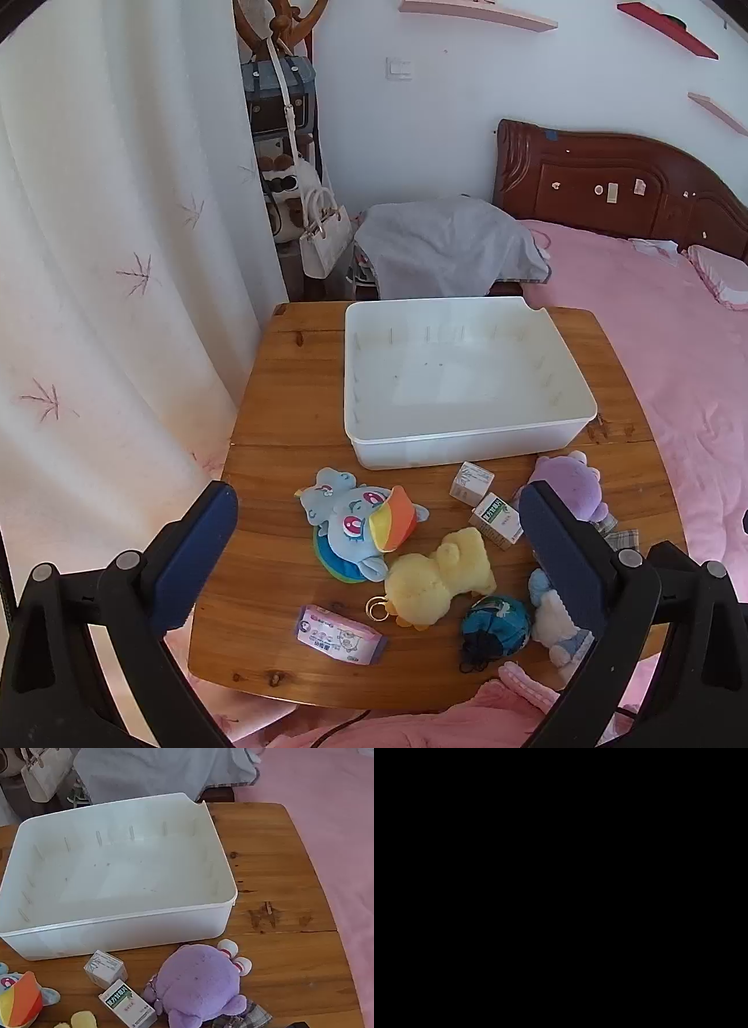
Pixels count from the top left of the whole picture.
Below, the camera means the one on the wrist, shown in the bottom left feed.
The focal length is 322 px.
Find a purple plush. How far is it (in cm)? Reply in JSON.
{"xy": [201, 988], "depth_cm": 33.1}
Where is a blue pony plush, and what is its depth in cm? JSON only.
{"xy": [9, 993], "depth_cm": 33.7}
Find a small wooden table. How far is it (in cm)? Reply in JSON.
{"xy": [300, 962], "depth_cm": 39.6}
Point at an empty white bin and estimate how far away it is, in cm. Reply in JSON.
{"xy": [113, 874], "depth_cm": 51.3}
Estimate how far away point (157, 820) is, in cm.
51.8
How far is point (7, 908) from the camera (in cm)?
40.5
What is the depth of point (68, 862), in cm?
53.1
